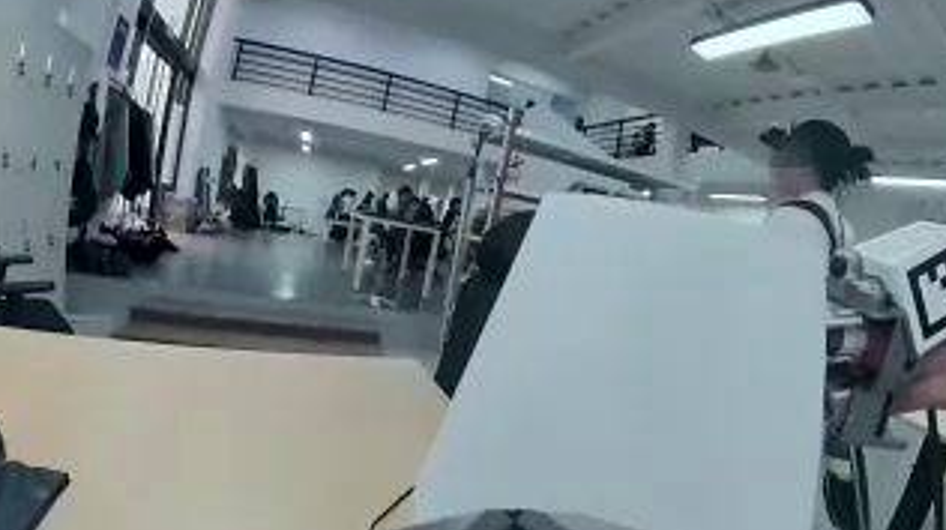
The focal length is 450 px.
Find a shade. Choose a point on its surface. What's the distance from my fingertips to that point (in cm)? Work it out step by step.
Where the fingertips would meet: at (537, 496), depth ≈ 11.0 cm
Shade: at (645, 366), depth ≈ 17.8 cm
Ahead = object depth − fingertip depth = 17.8 − 11.0 = 6.8 cm
Right of the fingertips ≈ 4.8 cm
Down from the fingertips ≈ -2.1 cm
Straight-line distance = √(ahead² + right² + down²) = √(6.8² + 4.8² + (-2.1)²) = 8.6 cm
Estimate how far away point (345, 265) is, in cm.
468.9
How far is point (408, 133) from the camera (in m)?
4.525
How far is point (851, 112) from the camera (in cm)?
313.9
